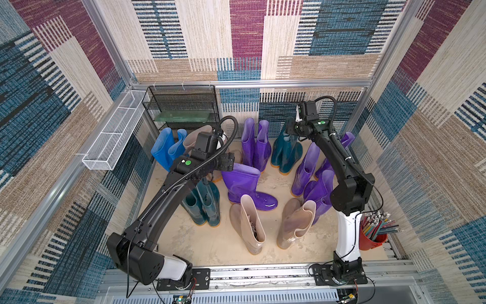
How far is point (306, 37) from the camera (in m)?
0.810
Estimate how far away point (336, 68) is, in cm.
92.6
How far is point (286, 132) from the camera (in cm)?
83.9
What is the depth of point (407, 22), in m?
0.752
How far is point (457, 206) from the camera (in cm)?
60.3
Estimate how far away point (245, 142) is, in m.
0.861
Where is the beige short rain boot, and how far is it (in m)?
(244, 214), 0.639 m
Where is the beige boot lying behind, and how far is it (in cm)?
(303, 215), 65.3 cm
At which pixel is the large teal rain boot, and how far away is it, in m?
(211, 204), 0.663 m
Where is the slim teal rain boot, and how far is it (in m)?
(194, 205), 0.663 m
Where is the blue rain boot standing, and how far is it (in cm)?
(163, 143), 84.4 cm
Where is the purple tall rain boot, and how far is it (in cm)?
(248, 143), 86.4 cm
